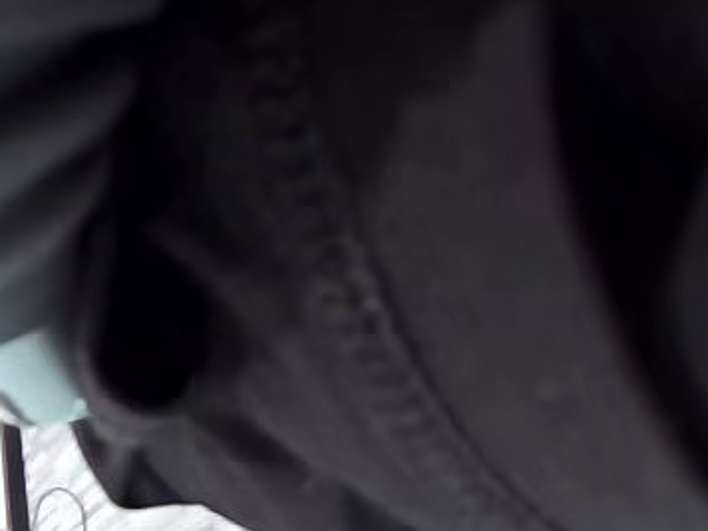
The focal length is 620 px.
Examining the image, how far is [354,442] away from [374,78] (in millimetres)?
41

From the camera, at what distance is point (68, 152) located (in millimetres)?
64

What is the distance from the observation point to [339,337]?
7.0 centimetres

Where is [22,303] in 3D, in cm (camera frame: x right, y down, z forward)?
(-3.9, 0.4, 7.0)

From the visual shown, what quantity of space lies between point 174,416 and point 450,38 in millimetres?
54

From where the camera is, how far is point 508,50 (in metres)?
0.06

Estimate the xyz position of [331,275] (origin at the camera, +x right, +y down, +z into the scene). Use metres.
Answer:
(-0.003, 0.001, 0.070)

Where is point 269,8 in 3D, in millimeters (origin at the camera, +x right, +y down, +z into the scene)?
(-9, -27, 68)

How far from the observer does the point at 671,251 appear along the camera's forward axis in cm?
6.2

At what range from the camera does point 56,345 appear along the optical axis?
0.255 feet

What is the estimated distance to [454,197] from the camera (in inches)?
2.62

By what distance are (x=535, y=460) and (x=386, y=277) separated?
2.5cm

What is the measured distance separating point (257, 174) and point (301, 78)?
0.036ft

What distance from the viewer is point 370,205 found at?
6.9 cm

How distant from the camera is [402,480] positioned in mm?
72

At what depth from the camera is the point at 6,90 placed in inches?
2.35

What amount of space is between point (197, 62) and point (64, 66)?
1.4 centimetres

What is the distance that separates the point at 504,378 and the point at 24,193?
53 mm
